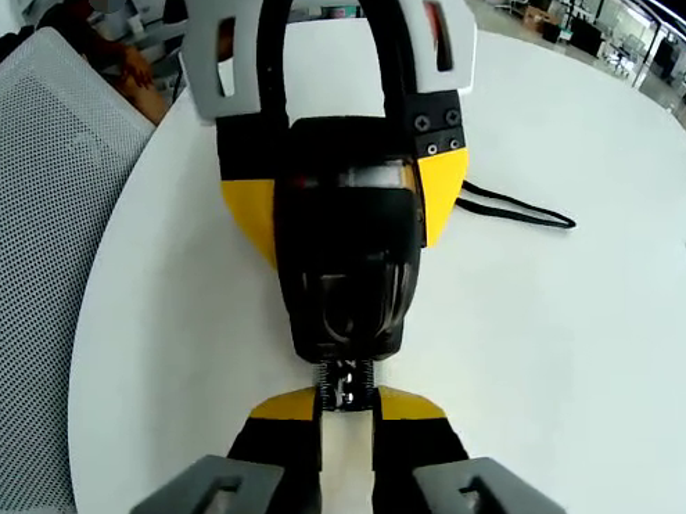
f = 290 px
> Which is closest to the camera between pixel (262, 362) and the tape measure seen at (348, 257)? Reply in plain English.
Of the tape measure seen at (348, 257) and pixel (262, 362), the one nearer the lens is the tape measure seen at (348, 257).
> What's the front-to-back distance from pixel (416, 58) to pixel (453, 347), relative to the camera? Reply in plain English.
Compared with pixel (416, 58), pixel (453, 347) is farther from the lens by 5 centimetres.
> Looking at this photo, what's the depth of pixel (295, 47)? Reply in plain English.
The distance between the lens and pixel (295, 47) is 30 centimetres.
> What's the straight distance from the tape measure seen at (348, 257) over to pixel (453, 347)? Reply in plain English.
A straight line from the tape measure seen at (348, 257) to pixel (453, 347) would be 9 centimetres long.
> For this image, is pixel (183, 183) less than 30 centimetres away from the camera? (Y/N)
Y
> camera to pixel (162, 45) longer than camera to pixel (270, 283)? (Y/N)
Y
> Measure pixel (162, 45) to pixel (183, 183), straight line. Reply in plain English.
The distance of pixel (162, 45) from pixel (183, 183) is about 177 centimetres.
